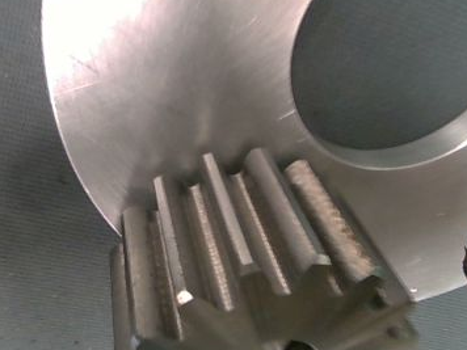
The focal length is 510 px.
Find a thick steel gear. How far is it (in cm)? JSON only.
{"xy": [261, 311], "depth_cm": 7.8}
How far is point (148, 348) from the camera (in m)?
0.076
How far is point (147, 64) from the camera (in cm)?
9.1
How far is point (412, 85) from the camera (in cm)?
10.8
